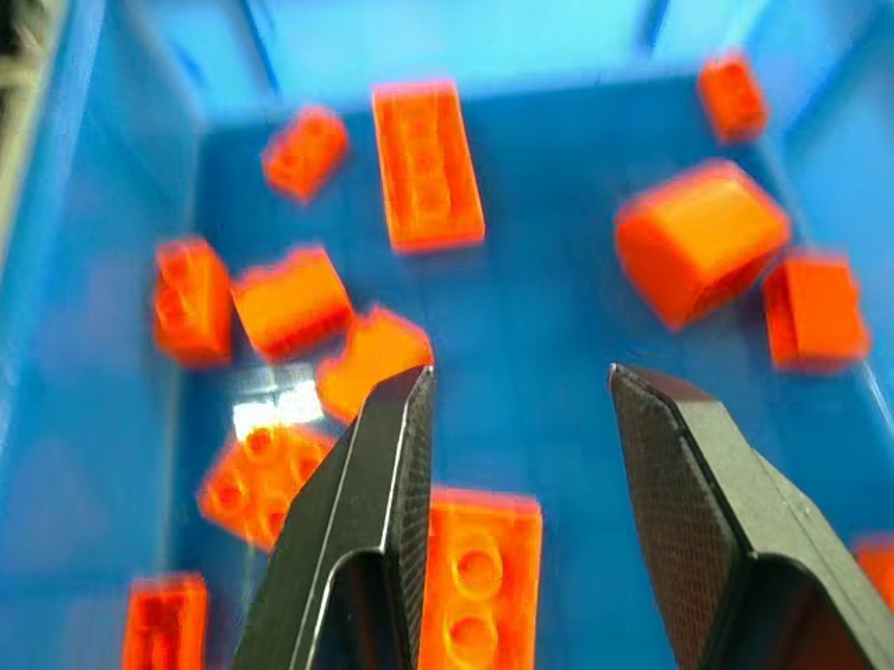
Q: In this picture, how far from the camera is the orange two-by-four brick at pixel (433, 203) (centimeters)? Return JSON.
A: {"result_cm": 19.7}
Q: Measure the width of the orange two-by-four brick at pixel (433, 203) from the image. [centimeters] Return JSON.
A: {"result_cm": 3.2}
